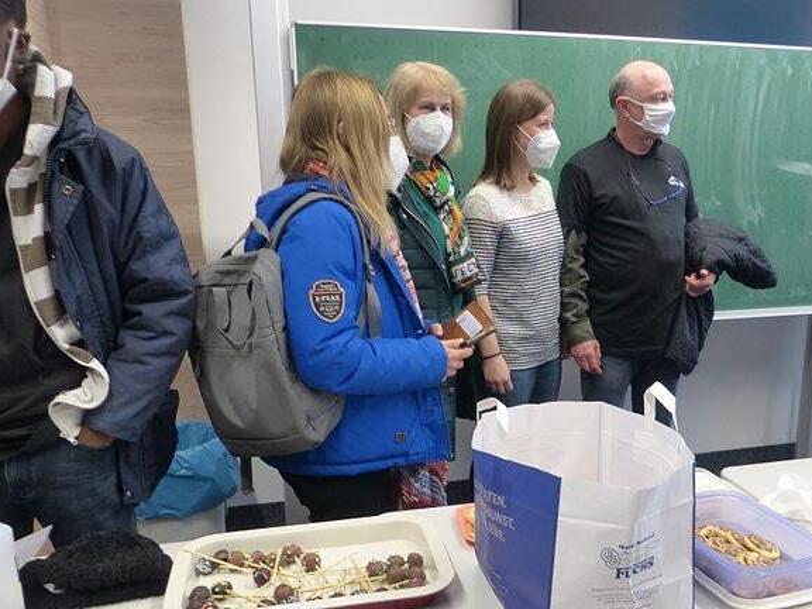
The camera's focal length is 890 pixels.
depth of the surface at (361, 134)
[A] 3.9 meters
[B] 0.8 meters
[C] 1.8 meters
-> C
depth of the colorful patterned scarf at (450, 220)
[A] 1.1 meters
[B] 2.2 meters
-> B
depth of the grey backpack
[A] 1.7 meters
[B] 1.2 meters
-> A
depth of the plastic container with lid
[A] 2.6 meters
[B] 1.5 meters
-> B
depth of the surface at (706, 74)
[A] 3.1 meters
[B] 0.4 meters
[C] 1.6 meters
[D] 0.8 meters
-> A
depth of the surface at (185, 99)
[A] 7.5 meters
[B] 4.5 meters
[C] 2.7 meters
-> C
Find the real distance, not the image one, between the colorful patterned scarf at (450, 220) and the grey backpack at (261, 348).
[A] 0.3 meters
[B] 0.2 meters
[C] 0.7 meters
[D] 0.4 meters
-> C
